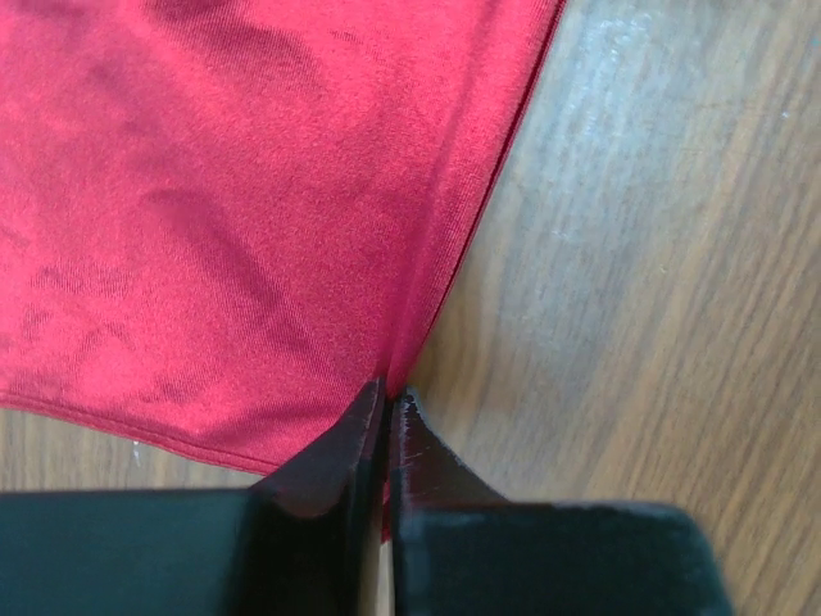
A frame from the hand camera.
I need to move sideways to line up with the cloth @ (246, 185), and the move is 4 centimetres left.
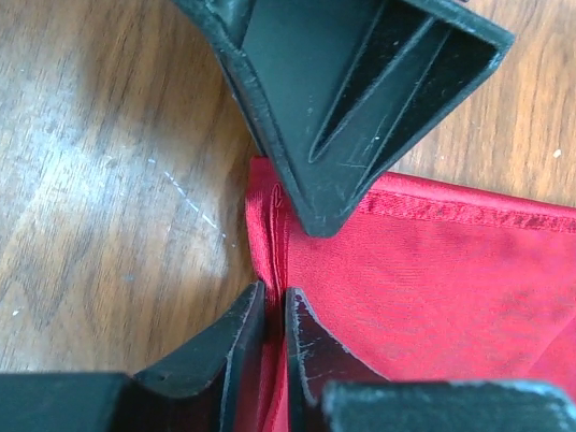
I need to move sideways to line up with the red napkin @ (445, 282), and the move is 8 centimetres right.
